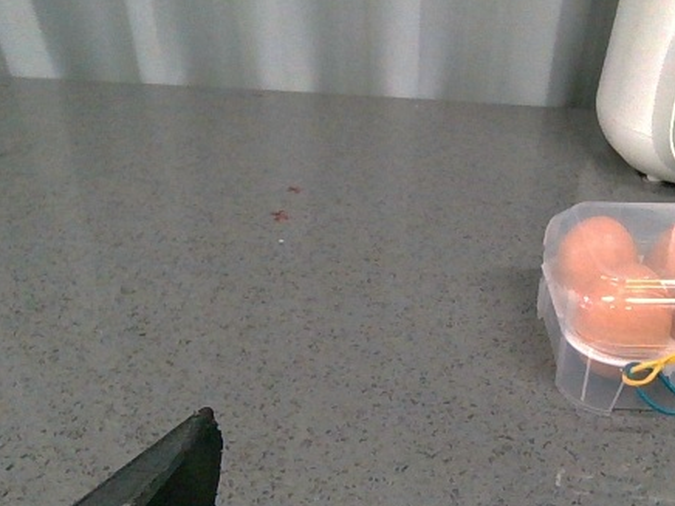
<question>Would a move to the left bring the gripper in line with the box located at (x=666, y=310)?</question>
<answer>No</answer>
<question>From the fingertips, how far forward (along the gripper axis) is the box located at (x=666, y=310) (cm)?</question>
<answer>14.7 cm</answer>
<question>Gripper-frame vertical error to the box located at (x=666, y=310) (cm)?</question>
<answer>6.4 cm down</answer>
